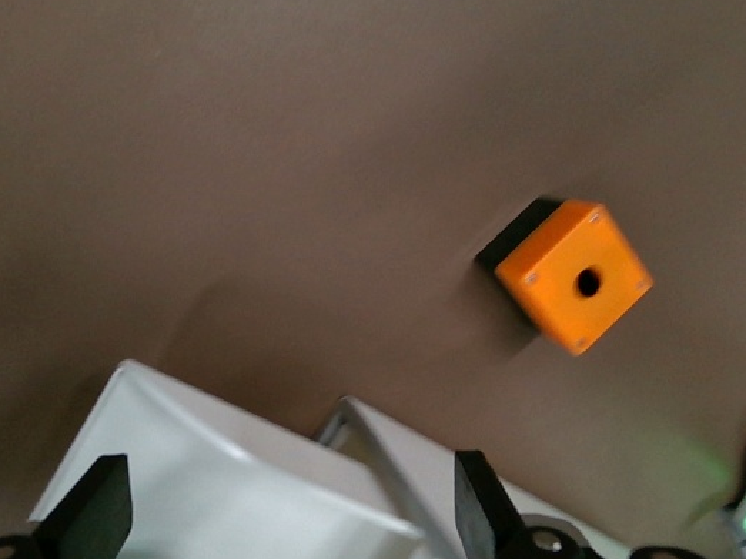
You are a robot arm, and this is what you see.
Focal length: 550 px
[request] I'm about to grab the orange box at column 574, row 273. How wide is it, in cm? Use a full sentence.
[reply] The span of the orange box at column 574, row 273 from edge to edge is 8.0 centimetres.
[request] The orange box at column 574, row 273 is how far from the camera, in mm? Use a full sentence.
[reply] The orange box at column 574, row 273 has a depth from the camera of 360 millimetres.
